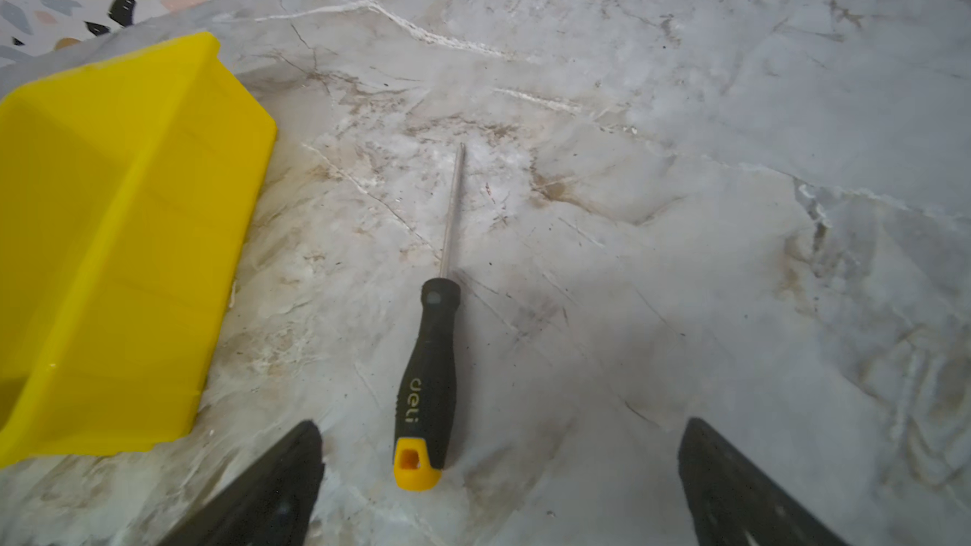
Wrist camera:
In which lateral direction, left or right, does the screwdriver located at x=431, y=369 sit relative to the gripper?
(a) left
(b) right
a

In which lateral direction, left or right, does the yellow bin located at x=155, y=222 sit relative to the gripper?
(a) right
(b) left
b

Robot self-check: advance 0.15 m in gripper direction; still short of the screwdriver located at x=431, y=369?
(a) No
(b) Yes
a

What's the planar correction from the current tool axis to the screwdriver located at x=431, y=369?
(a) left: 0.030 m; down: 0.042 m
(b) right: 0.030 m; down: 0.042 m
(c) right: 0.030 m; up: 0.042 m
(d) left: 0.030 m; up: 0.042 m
a

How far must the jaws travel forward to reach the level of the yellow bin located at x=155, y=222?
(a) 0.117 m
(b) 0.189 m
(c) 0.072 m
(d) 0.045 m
a

